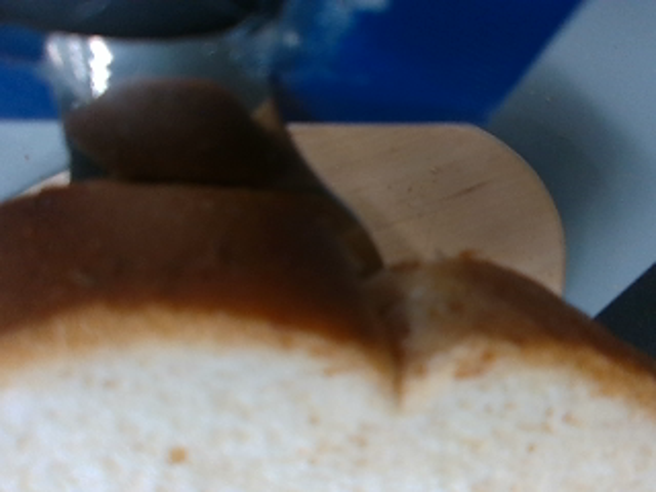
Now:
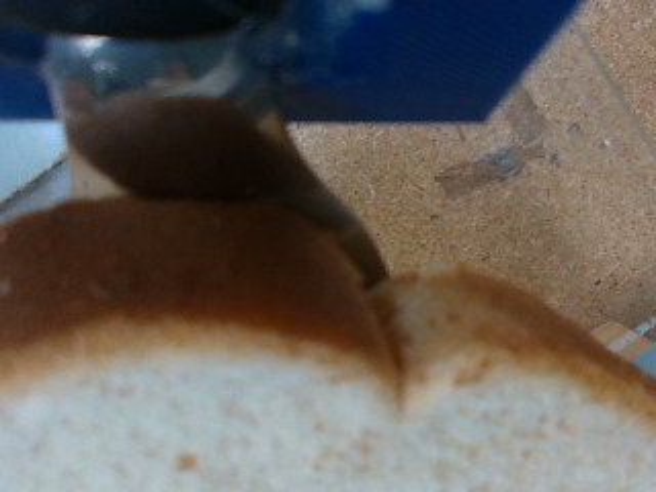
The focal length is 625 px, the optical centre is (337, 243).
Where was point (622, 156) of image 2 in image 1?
out of view
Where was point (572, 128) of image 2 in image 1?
out of view
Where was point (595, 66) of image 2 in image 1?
out of view
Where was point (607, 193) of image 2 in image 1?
out of view
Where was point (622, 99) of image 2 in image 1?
out of view
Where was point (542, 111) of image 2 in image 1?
out of view
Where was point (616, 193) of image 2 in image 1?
out of view
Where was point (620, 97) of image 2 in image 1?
out of view
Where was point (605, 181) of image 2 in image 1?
out of view
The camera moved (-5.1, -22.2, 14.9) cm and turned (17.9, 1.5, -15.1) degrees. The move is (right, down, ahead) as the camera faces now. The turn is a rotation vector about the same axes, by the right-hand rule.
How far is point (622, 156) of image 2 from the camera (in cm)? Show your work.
Match in image 1: out of view, so can't triangulate
Estimated depth ~ 23.3 cm
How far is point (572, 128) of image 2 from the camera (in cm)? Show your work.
Match in image 1: out of view, so can't triangulate
Estimated depth ~ 23.0 cm
